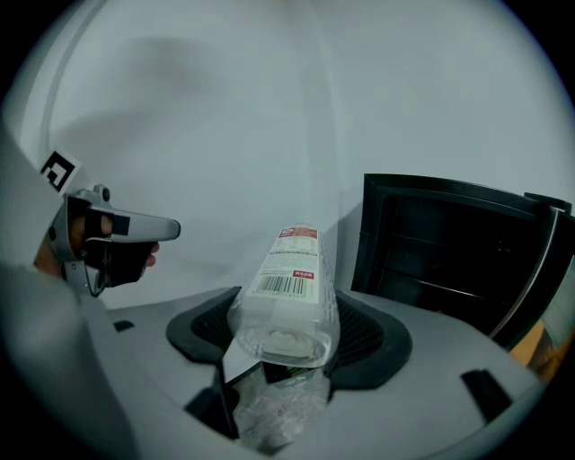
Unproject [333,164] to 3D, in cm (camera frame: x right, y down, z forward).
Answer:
(19.8, -25.9, 52.9)

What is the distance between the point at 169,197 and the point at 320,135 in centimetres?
60.3

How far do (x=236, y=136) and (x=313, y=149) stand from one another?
1.142 ft

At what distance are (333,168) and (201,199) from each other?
506mm

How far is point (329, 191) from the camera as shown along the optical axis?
57.7cm

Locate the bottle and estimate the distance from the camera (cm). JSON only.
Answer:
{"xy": [293, 269], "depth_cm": 8.3}

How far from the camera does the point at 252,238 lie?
18.83 inches

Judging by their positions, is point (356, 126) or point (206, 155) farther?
point (356, 126)

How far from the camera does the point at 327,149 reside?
20.67 inches

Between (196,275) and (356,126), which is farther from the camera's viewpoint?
(356,126)

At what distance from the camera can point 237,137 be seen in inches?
14.37

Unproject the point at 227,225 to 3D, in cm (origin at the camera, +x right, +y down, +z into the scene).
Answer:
(-18.5, -0.3, 40.3)

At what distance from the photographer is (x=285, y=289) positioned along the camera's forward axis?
0.229 ft

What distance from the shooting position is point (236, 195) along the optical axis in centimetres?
40.6

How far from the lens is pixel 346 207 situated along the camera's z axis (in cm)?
60.2

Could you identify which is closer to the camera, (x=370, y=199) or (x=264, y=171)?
(x=370, y=199)

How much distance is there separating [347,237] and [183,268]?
680 mm

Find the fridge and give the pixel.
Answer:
[449, 252]

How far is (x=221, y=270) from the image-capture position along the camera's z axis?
410 millimetres
